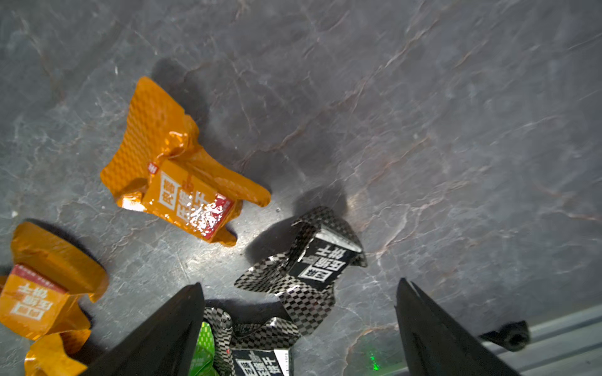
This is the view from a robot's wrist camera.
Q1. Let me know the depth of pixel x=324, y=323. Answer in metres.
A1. 0.163 m

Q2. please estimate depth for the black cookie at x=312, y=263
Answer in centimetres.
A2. 12.6 cm

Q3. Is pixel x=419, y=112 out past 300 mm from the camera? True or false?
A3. false

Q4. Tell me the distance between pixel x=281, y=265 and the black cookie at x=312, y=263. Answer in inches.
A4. 0.8 in

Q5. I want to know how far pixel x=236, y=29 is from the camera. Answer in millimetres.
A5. 110 mm

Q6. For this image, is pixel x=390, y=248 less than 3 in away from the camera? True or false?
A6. false

